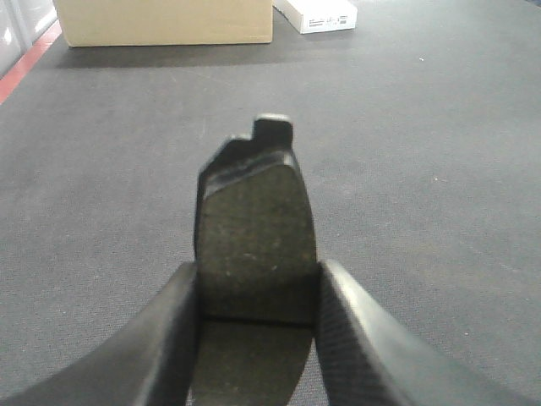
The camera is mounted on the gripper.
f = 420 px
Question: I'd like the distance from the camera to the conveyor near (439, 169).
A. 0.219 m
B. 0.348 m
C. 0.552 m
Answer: C. 0.552 m

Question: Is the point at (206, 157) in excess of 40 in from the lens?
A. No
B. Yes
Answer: A. No

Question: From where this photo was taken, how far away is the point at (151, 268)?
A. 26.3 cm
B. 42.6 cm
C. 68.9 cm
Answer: B. 42.6 cm

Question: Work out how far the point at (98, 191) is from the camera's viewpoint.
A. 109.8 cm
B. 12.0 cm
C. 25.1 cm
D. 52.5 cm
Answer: D. 52.5 cm

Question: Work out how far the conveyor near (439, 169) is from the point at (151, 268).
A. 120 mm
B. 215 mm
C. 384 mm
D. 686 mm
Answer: C. 384 mm

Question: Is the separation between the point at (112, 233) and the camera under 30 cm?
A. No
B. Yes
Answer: A. No

